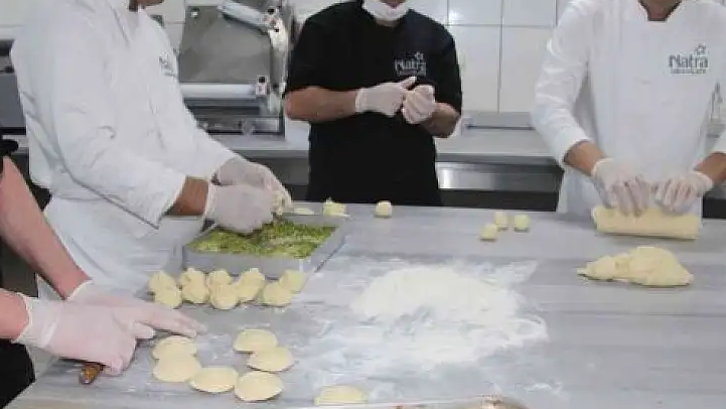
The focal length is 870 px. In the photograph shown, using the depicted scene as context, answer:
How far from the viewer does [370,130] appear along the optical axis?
2977 mm

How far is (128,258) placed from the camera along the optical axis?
2164 millimetres

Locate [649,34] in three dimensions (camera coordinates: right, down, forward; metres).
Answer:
(0.87, -0.51, 2.71)

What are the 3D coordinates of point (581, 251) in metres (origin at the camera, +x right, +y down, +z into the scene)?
(0.52, 0.11, 2.10)

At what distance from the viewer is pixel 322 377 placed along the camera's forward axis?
1.36 meters

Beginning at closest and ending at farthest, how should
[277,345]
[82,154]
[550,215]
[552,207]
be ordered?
[277,345] < [82,154] < [550,215] < [552,207]

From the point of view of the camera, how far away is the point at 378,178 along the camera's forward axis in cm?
298

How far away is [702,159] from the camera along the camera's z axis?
111 inches

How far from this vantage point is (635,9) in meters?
2.72

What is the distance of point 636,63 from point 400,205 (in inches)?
34.4

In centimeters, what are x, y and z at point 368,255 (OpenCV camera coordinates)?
(1, 12, 202)

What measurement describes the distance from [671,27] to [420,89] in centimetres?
77

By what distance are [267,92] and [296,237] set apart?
1674mm

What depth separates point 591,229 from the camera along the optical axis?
230 cm

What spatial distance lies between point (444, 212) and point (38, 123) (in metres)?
1.09

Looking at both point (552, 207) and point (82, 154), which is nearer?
point (82, 154)

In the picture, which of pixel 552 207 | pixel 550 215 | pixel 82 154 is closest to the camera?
pixel 82 154

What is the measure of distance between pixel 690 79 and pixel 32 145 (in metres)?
1.92

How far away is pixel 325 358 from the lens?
143 cm

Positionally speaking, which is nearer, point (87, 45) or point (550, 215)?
point (87, 45)

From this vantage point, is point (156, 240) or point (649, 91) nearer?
point (156, 240)

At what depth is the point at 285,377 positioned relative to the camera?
1.36 meters

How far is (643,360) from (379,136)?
165cm
